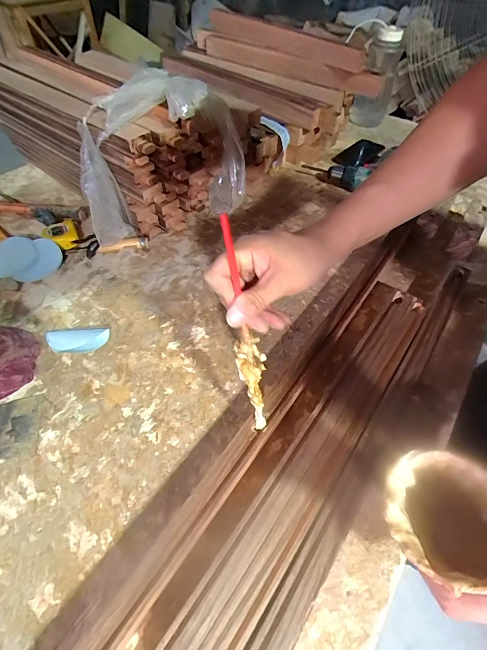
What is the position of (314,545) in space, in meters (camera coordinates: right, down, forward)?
(0.071, 0.222, 0.336)

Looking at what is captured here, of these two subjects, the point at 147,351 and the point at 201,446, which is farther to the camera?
the point at 147,351

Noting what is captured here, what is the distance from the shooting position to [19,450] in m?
0.429

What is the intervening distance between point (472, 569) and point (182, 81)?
0.715 metres

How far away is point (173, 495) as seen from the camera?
0.399m

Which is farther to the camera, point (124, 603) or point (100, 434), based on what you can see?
point (100, 434)

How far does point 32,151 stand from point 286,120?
2.045 ft

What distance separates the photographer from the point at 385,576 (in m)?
0.357

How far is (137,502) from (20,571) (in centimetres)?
12.8

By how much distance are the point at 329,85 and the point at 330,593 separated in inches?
40.86

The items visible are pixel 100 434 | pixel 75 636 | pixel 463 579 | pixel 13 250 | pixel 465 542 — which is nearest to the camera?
pixel 463 579

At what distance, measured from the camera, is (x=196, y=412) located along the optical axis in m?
0.466

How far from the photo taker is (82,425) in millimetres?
451

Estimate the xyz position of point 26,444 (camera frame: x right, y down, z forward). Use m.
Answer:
(-0.281, 0.155, 0.433)

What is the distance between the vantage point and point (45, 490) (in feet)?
1.321

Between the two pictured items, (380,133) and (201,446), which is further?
(380,133)

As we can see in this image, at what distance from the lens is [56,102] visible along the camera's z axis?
1.984ft

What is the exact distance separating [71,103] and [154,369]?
0.515m

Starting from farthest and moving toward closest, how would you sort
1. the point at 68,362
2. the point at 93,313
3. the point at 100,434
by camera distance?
the point at 93,313 → the point at 68,362 → the point at 100,434

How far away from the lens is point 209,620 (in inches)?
11.74

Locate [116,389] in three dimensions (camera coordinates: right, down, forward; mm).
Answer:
(-185, 94, 486)

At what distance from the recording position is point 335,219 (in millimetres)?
331

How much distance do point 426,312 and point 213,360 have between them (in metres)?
0.342
